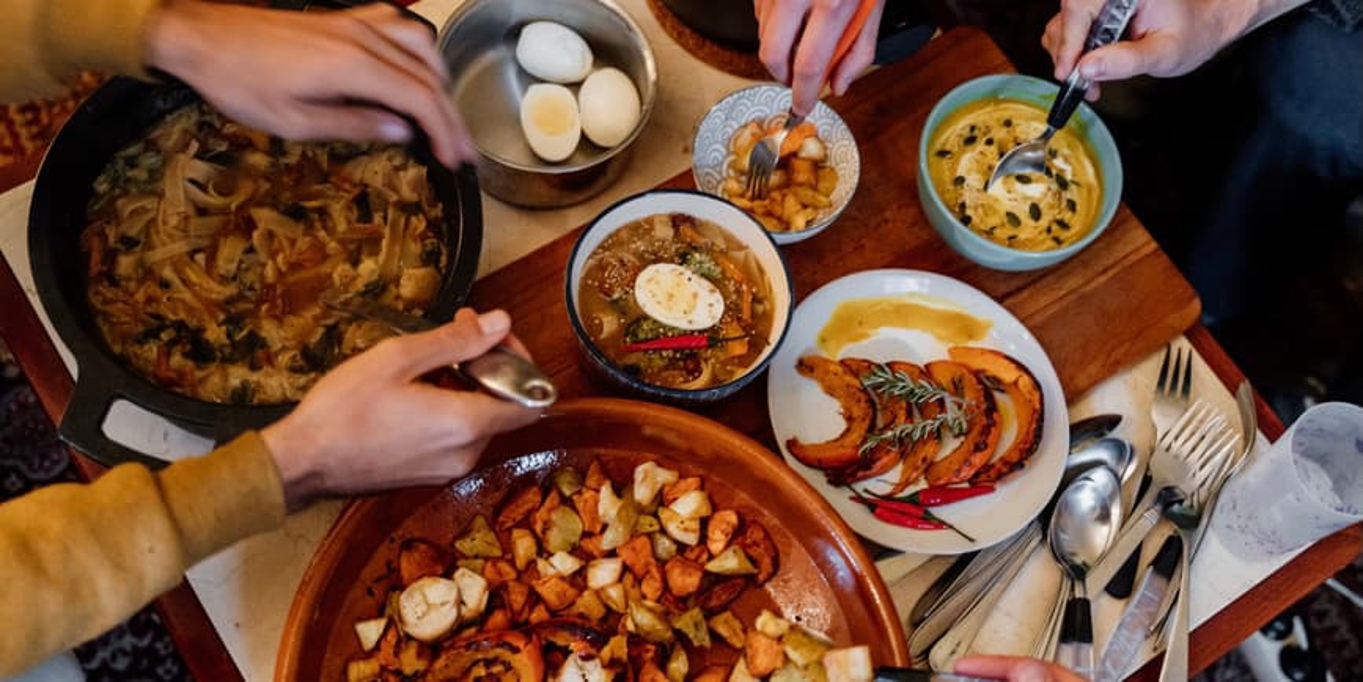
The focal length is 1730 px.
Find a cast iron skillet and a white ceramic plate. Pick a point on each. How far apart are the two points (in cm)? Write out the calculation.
Cast iron skillet: at (69, 267), depth ≈ 110.5 cm
White ceramic plate: at (918, 346), depth ≈ 126.3 cm
Gap in the image plane ≈ 56.6 cm
Depth gap = 126.3 − 110.5 = 15.8 cm
Distance = √(gap in the image plane² + depth gap²) = √(56.6² + 15.8²) = 58.8 cm
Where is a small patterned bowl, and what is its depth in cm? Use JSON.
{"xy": [764, 110], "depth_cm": 129.5}
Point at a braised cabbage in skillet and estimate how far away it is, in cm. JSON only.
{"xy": [253, 255], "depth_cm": 118.7}
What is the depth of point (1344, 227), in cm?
168.2
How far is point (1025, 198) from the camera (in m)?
1.31
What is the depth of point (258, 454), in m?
0.98
